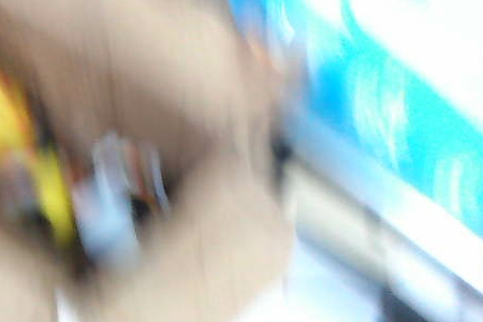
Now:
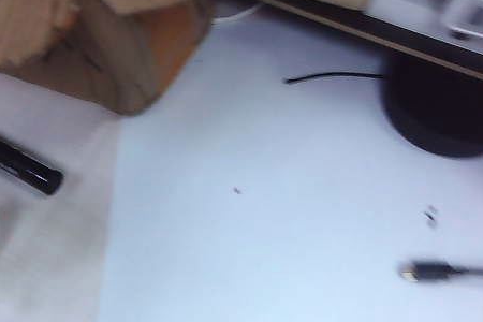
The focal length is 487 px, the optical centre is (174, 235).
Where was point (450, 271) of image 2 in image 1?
out of view
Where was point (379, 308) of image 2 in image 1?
out of view
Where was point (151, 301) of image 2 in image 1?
out of view
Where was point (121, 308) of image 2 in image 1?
out of view
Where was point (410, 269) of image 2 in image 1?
out of view
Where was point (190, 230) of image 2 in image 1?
out of view
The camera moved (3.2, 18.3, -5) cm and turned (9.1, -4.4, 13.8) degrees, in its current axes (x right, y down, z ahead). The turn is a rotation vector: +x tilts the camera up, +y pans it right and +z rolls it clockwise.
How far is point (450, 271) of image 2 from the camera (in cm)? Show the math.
In image 1: out of view, so can't triangulate
Depth ≈ 30.1 cm
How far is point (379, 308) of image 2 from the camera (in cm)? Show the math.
In image 1: out of view, so can't triangulate
Depth ≈ 30.0 cm
